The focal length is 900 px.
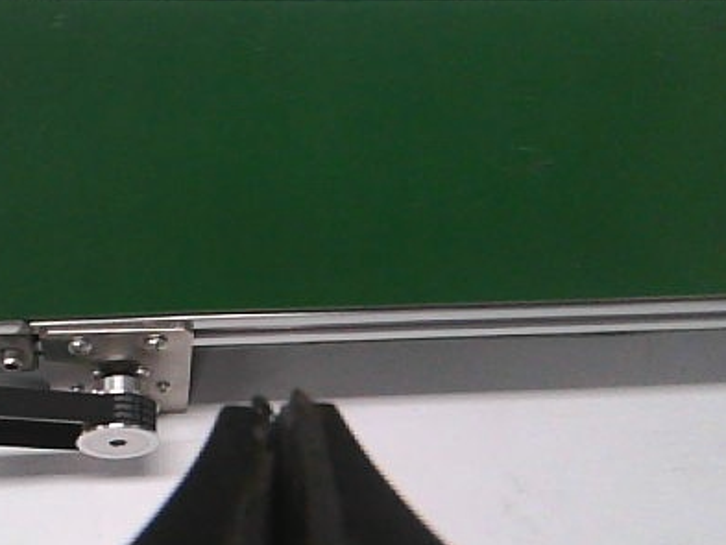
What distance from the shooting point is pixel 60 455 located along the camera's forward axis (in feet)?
1.09

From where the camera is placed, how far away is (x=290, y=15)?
369 mm

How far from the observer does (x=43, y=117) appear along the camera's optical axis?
0.32 metres

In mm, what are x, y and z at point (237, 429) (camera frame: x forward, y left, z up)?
(101, 14, -18)

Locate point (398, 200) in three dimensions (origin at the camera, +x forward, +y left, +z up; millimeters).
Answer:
(329, -13, 26)

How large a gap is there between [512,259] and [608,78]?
0.335ft

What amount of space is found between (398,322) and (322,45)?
0.408ft

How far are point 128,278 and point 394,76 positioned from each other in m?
0.14

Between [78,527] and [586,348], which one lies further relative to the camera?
[586,348]

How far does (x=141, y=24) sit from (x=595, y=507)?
25.8 centimetres

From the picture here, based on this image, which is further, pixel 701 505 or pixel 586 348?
pixel 586 348

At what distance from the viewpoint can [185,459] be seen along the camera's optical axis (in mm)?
340

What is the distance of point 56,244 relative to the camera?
29.7 centimetres

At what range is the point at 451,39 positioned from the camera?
0.38 m

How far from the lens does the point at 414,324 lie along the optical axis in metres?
0.31

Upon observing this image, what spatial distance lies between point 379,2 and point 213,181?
4.60 inches

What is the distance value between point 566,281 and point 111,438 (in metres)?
0.17

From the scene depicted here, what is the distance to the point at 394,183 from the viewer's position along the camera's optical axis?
332 millimetres

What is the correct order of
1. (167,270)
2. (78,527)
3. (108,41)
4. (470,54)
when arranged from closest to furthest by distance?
(167,270) → (78,527) → (108,41) → (470,54)

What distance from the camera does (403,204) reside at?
1.079ft

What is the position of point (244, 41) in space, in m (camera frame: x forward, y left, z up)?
(0.359, 0.047, 0.092)

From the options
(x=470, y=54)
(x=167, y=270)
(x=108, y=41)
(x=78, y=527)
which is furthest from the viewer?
(x=470, y=54)

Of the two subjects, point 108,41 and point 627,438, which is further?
point 627,438
